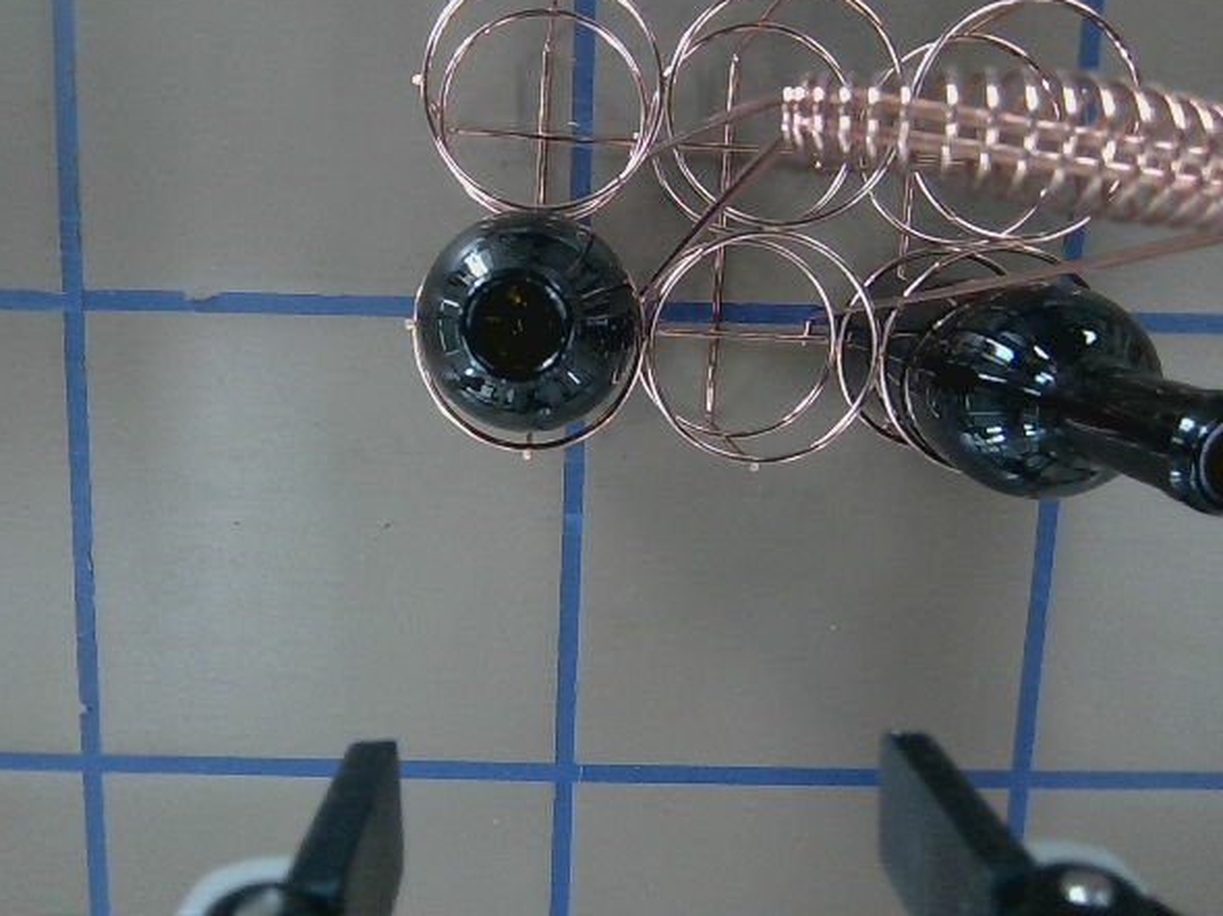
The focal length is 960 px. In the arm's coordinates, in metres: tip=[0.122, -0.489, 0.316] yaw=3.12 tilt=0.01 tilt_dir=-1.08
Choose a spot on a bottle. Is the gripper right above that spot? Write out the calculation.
Bottle: at (529, 316)
Where the gripper would land: (592, 481)
Error right in the image ≈ -0.019 m
Error up in the image ≈ 0.078 m
Image right, in the arm's axes = (cos(yaw), sin(yaw)) = (cos(3.12), sin(3.12)) = (-1.000, 0.022)
Image up, in the arm's axes = (-sin(yaw), cos(yaw)) = (-0.022, -1.000)
Move = error right * image right + error up * image up = -0.019 * (-1.000, 0.022) + 0.078 * (-0.022, -1.000) = (0.017, -0.078) m
Target = tip + move = (0.122, -0.489) + (0.017, -0.078) = (0.139, -0.567) m
Distance to move = sqrt(0.017^2 + (-0.078)^2) = 0.080 m
Lined up (within 0.02 m)? 0.080 >= 0.02, so no
